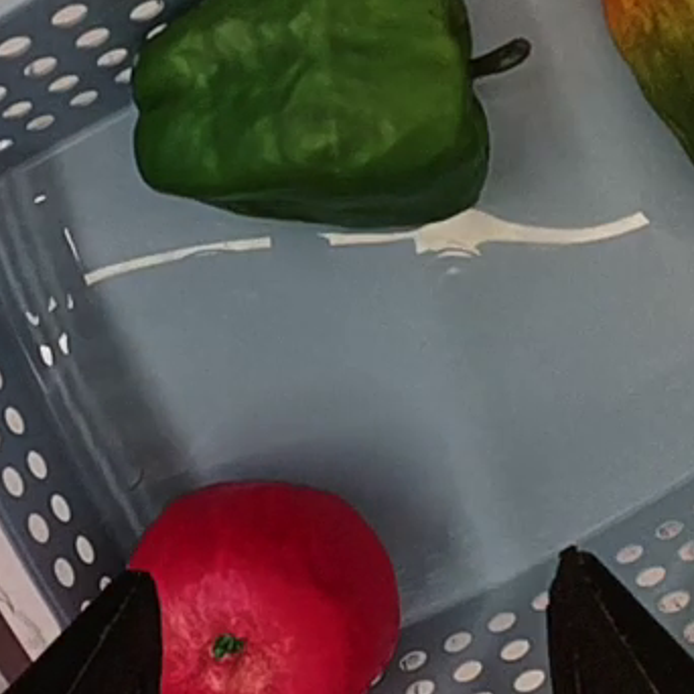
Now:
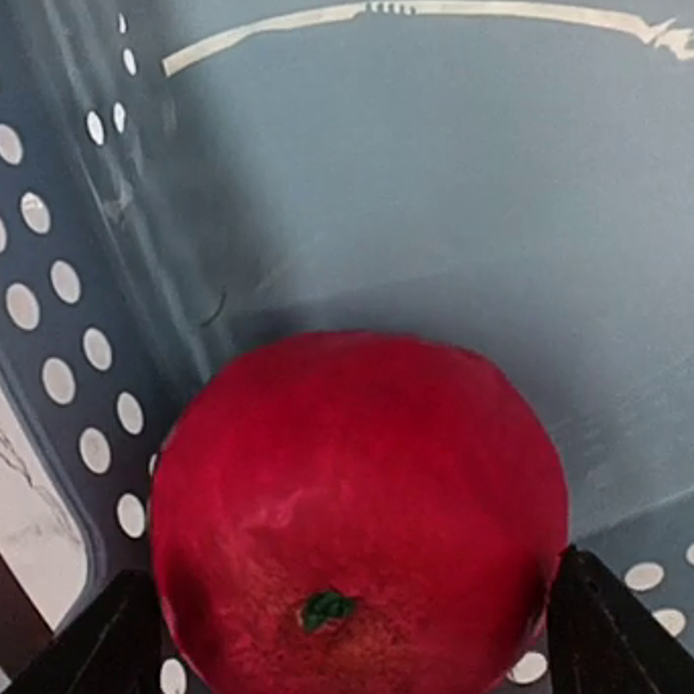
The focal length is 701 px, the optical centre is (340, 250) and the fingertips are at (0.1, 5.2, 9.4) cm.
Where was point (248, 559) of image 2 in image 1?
[179, 616]
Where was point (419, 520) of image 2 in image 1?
[280, 591]
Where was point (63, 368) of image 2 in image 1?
[40, 520]
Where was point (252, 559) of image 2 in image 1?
[181, 616]
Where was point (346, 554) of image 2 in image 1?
[233, 612]
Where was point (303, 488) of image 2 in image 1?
[208, 574]
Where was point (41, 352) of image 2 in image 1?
[26, 510]
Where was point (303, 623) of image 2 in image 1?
[213, 655]
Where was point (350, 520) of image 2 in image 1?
[235, 591]
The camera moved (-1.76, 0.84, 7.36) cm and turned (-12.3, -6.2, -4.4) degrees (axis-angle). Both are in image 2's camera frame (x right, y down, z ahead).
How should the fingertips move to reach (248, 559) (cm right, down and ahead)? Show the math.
Match in image 1: (179, 616)
Lens distortion: too large to triangulate
Depth ≈ 8.9 cm
Right of the camera ≈ -1.3 cm
Down from the camera ≈ 4.2 cm
Offset = (right, down, depth) - fingertips = (-1.3, 4.2, 8.9) - (0.1, 5.2, 9.4) = (-1.4, -1.0, -0.5) cm
Between the fingers? maybe
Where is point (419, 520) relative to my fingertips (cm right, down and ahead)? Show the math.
Match in image 1: (280, 591)
Lens distortion: too large to triangulate
Depth ≈ 8.8 cm
Right of the camera ≈ 1.0 cm
Down from the camera ≈ 3.6 cm
Offset = (right, down, depth) - fingertips = (1.0, 3.6, 8.8) - (0.1, 5.2, 9.4) = (0.9, -1.6, -0.6) cm
Between the fingers? maybe
